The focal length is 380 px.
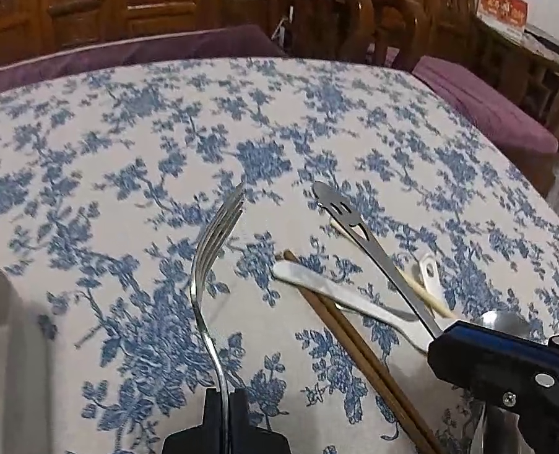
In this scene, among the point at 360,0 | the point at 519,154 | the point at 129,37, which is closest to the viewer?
the point at 360,0

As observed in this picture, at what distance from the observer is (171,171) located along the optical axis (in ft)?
1.01

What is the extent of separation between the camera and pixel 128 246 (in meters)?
0.24

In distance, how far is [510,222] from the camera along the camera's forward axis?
1.137 ft

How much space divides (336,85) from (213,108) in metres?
0.20

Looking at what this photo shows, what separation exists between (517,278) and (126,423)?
0.32 metres

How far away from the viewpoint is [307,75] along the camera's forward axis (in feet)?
1.70

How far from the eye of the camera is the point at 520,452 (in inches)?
4.37

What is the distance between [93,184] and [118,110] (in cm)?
13.9

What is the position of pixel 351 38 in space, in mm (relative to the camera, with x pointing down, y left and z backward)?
(-361, -143, -651)

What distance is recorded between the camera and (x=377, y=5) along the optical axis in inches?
28.58

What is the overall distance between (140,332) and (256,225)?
114 millimetres

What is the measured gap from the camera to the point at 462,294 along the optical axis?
0.26 metres

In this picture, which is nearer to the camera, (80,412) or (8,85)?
(80,412)

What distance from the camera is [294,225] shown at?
28.0 centimetres

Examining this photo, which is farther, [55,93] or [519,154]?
[519,154]

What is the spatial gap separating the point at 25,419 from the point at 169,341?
0.300 ft

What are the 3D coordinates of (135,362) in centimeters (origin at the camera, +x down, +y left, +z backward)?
(7.1, 7.6, -18.3)

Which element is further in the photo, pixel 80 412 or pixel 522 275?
pixel 522 275

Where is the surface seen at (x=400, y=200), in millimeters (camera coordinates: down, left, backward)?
(-26, -107, -328)

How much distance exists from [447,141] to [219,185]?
0.31 m

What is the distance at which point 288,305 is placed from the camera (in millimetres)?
228

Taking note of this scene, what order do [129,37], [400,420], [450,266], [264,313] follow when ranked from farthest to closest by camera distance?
1. [129,37]
2. [450,266]
3. [264,313]
4. [400,420]
